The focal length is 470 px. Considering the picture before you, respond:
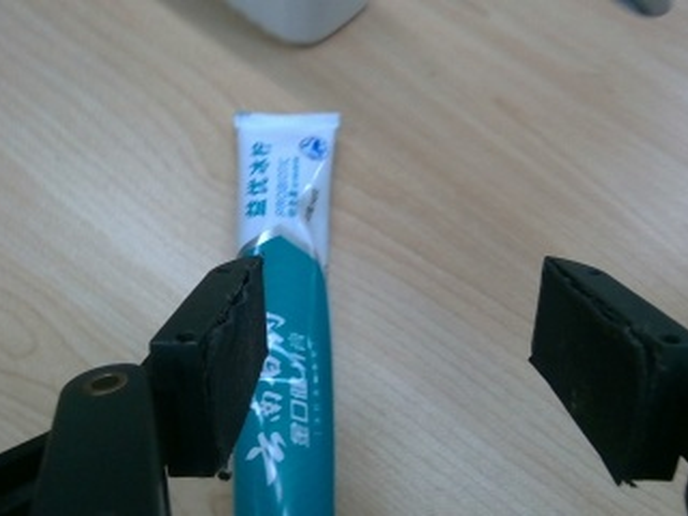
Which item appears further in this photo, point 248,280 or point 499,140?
point 499,140

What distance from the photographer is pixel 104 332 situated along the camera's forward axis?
174 millimetres

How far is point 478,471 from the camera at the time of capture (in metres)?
0.174

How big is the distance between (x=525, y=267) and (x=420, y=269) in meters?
0.050

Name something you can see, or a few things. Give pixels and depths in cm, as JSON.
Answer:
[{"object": "toothpaste tube", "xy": [287, 323], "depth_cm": 16.3}]

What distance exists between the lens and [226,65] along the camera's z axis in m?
0.231

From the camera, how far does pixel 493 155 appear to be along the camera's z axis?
232mm

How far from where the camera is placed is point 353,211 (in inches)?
8.22

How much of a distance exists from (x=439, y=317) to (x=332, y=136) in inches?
3.60

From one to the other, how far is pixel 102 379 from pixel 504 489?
15.7 cm

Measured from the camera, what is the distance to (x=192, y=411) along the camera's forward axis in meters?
0.070

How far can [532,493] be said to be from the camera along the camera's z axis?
6.82 inches

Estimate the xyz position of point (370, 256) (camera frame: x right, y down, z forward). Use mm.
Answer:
(12, 0, 201)

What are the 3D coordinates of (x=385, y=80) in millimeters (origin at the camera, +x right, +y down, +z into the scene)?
(22, -92, 241)

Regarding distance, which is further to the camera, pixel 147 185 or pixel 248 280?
pixel 147 185

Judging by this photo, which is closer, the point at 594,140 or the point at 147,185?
the point at 147,185

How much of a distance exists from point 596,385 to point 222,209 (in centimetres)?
16.0

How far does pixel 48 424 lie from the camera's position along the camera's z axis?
0.160 metres
